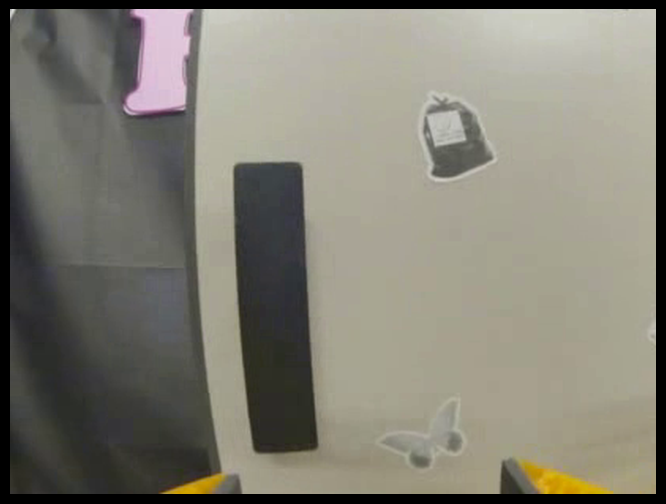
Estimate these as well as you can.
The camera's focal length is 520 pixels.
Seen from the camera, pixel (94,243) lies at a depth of 98 cm.
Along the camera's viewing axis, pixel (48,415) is 90 cm out.
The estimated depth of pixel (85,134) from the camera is 102 cm.
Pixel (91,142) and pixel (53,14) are 49 cm apart.
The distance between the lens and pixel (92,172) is 101 cm.
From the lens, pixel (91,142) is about 102 cm away.
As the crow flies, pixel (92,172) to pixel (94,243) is 18 cm.
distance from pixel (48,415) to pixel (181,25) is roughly 106 cm
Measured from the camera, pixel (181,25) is 108 cm away.
